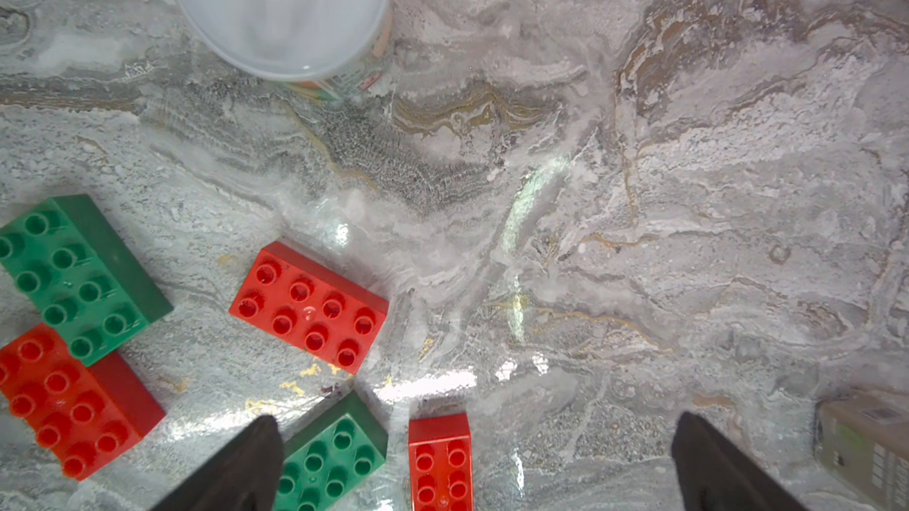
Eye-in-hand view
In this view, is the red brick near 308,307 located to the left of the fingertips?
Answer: yes
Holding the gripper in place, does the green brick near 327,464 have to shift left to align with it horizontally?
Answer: no
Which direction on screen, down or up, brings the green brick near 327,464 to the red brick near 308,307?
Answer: up
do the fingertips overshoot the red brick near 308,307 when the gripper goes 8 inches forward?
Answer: yes
